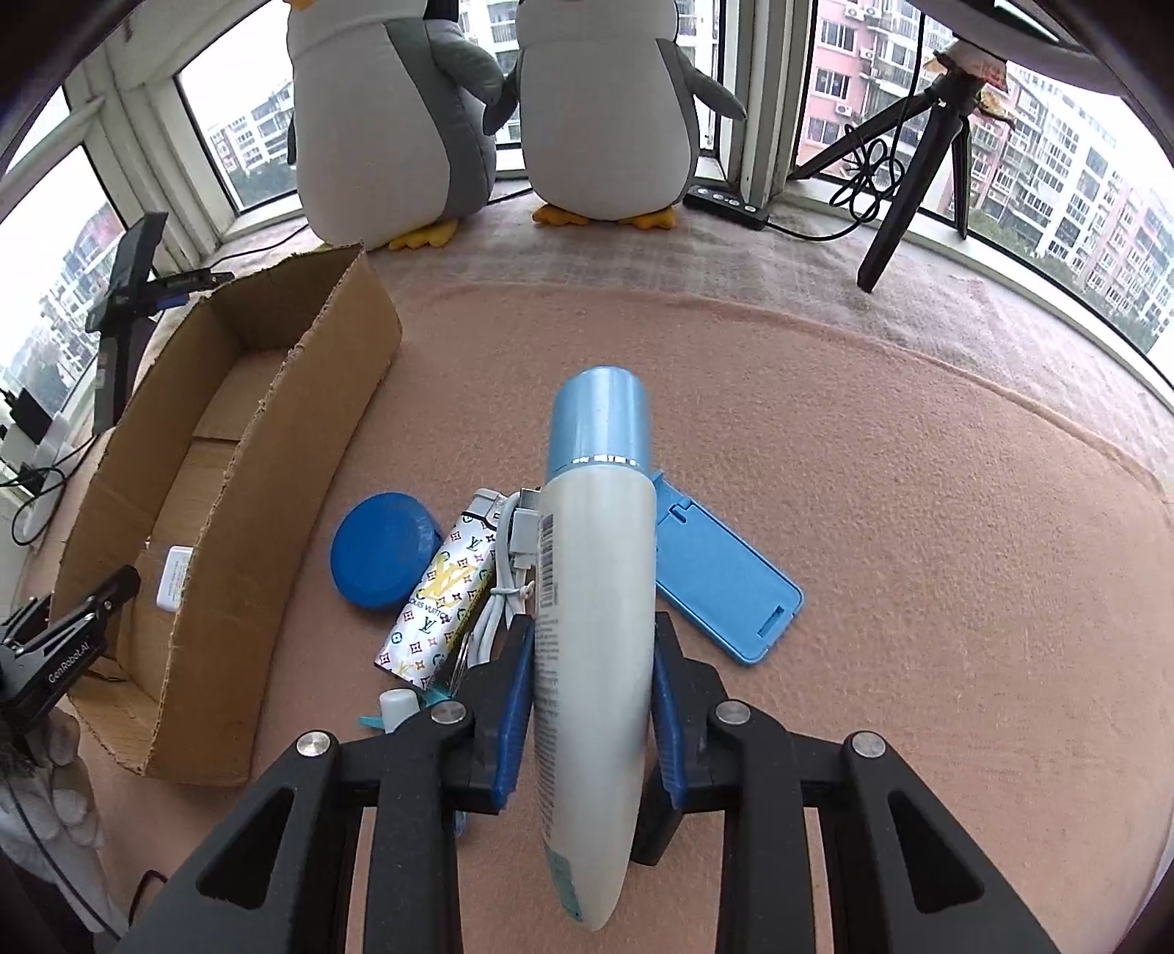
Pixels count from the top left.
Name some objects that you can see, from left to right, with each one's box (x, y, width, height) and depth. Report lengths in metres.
- blue round container: [330, 492, 112, 118]; 0.164 m
- white patterned lighter: [375, 488, 131, 202]; 0.145 m
- white charging cable: [467, 490, 72, 177]; 0.156 m
- black power strip: [682, 185, 87, 45]; 0.279 m

